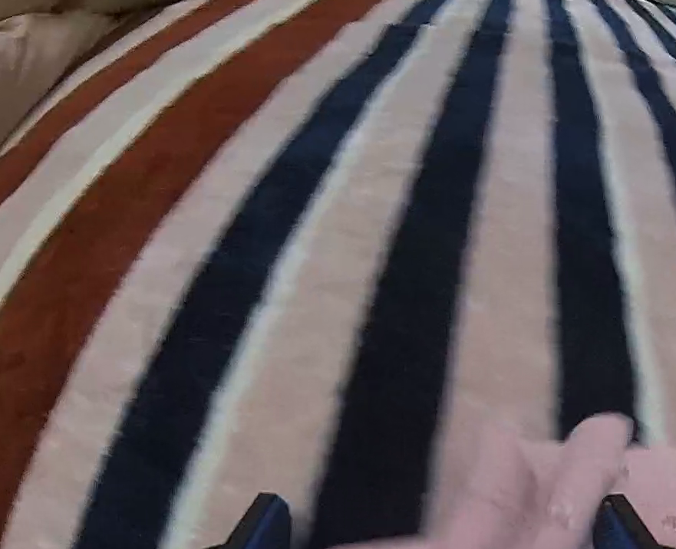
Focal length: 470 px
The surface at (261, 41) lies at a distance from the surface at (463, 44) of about 17 cm.
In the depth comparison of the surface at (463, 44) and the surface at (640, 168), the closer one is the surface at (640, 168).
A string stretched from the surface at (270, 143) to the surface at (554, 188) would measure 15 cm.
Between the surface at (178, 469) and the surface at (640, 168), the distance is 27 cm.
